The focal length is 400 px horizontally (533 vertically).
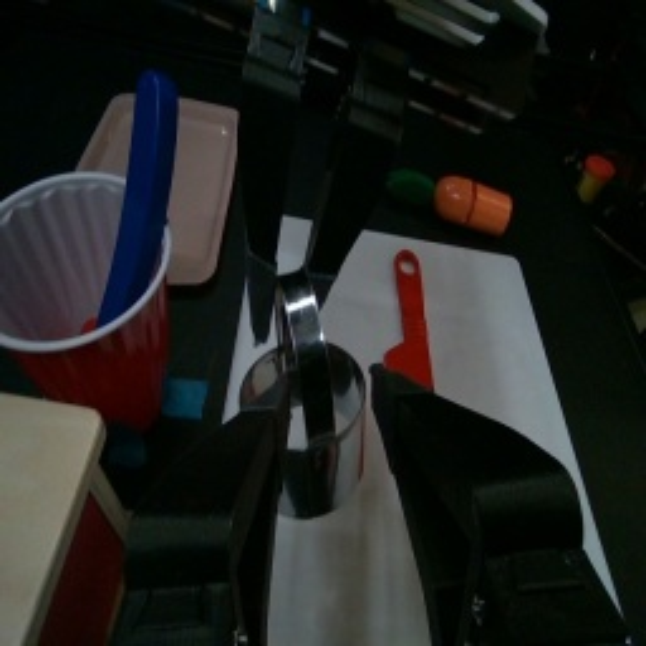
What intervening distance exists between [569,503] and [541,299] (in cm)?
41.4

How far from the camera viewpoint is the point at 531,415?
0.355m

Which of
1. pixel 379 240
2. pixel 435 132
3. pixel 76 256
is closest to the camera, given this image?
pixel 76 256

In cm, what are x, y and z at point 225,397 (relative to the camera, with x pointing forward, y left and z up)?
(32.7, 8.2, -4.4)

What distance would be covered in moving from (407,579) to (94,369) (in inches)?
8.66

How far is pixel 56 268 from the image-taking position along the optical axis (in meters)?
0.250

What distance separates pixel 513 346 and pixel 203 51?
0.549 m

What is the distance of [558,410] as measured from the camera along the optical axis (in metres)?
0.363

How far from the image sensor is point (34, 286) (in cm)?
23.6

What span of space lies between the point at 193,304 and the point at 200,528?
319 millimetres

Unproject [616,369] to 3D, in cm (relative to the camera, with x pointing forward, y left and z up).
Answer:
(39.8, -29.7, -3.3)

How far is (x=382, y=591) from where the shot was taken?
0.265m

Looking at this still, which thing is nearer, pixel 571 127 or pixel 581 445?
pixel 581 445

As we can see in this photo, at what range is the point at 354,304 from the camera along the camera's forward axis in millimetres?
392

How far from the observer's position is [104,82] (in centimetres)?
54.0

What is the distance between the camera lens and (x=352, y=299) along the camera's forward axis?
1.295 ft

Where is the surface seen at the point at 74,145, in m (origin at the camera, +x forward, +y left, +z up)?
(0.468, 0.299, 0.163)

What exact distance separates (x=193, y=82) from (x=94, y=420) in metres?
0.503

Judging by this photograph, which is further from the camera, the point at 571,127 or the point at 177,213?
the point at 571,127

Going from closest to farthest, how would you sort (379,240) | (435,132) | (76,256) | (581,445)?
(76,256)
(581,445)
(379,240)
(435,132)

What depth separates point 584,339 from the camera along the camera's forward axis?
0.413m

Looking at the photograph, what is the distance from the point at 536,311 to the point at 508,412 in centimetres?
11.8

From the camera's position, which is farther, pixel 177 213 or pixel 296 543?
pixel 177 213
